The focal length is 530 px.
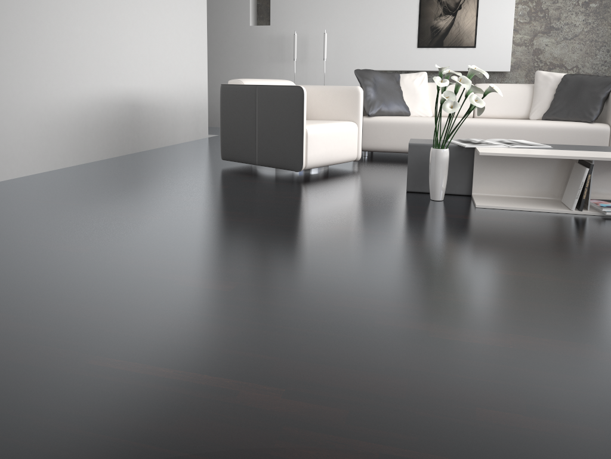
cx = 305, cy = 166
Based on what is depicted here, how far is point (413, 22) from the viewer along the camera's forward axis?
6979 millimetres

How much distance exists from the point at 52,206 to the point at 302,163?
5.37 feet

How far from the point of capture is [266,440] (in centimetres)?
101

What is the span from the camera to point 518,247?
7.35ft

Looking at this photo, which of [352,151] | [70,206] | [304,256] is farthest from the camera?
[352,151]

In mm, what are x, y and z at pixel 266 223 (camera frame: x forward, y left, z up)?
(2552, 190, -279)

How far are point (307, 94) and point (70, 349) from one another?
343cm

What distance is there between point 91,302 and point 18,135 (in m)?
2.48

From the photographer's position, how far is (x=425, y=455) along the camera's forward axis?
3.20 ft

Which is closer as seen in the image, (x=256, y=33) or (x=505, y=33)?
(x=505, y=33)

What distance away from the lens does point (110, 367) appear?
1254 mm

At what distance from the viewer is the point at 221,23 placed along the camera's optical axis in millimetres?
7694

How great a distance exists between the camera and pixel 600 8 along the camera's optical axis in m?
6.62

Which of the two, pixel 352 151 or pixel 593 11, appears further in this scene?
pixel 593 11

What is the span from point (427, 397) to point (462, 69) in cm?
628

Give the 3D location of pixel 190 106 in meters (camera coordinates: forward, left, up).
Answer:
(5.99, 1.31, 0.68)

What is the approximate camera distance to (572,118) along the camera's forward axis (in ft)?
15.2

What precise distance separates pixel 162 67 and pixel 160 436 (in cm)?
476

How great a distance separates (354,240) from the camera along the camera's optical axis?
7.56ft

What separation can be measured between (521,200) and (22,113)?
3328 millimetres

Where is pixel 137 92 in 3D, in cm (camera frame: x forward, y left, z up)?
(496, 158, 70)

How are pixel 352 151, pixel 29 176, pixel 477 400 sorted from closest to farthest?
pixel 477 400 < pixel 29 176 < pixel 352 151

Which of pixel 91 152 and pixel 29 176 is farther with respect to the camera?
pixel 91 152
